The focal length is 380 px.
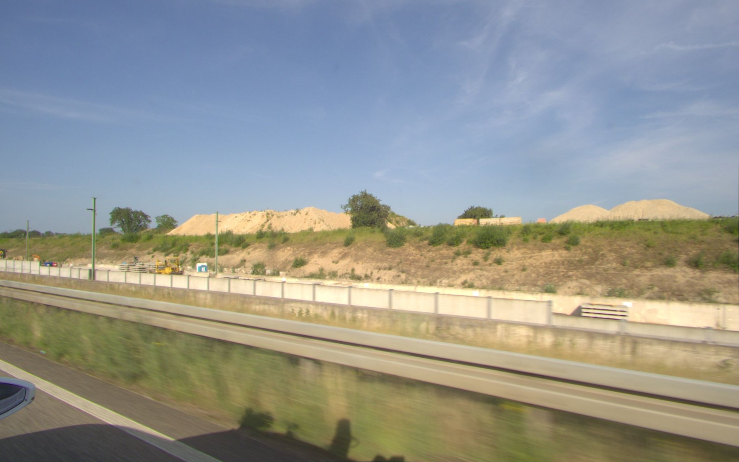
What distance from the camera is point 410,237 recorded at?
2070 inches

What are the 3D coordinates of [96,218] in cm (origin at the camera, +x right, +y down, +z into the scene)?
(-2579, -173, 3559)

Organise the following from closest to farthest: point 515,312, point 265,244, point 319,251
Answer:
point 515,312 → point 319,251 → point 265,244

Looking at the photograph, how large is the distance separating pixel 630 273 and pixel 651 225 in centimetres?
1001

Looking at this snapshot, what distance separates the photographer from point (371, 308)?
65.4 feet

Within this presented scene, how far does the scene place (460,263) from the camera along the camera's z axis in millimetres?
43148

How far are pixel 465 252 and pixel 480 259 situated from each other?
8.00 ft

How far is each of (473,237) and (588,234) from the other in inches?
494

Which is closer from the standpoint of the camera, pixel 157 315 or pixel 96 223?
pixel 157 315

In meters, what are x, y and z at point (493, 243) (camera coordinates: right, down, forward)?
(14.62, 0.63, 44.84)

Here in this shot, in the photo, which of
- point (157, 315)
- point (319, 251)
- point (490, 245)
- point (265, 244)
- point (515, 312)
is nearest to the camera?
point (157, 315)

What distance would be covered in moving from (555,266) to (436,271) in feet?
39.7

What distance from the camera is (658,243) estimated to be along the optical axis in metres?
37.3

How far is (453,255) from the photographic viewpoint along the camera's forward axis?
44.7 meters

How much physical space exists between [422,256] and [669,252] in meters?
24.5

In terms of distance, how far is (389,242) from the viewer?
170 ft

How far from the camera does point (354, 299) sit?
20.6 metres

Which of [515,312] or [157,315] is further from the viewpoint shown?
[515,312]

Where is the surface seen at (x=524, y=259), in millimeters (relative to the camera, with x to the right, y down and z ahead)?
(16651, 2179, 40609)

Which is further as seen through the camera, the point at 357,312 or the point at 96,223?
the point at 96,223

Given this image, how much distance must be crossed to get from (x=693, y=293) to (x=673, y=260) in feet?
14.8

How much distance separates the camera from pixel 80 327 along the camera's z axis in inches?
199

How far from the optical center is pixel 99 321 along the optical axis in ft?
16.9
